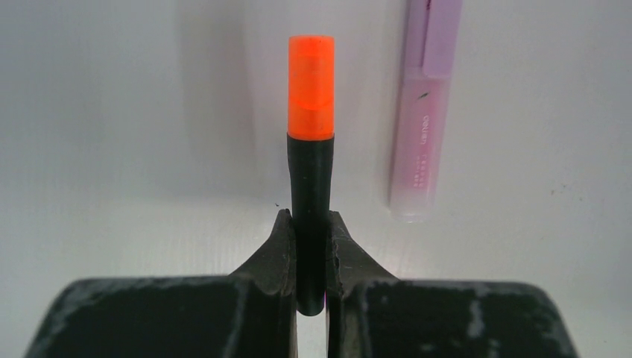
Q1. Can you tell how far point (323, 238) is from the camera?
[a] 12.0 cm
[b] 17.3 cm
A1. a

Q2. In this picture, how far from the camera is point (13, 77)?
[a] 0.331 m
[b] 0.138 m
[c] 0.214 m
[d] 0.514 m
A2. b

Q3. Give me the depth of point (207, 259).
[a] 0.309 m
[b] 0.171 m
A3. b

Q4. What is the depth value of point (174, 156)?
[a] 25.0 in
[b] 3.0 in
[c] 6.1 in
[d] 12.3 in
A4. c

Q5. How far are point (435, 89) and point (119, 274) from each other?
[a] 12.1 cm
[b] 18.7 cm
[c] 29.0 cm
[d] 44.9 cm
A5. b

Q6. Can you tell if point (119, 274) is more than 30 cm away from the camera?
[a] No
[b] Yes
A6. a

